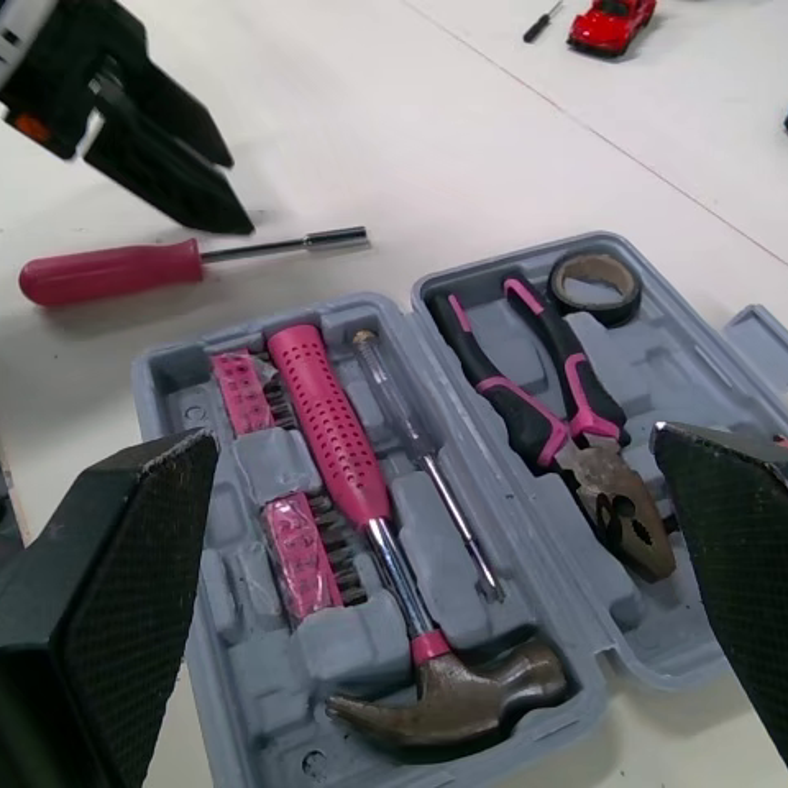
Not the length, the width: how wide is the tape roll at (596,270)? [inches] 1.7
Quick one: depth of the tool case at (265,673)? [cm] 20.2
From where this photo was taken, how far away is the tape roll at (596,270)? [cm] 31.5
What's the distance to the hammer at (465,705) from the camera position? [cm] 19.1
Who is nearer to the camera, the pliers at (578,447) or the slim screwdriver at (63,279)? pliers
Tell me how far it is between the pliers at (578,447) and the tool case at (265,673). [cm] 14.3
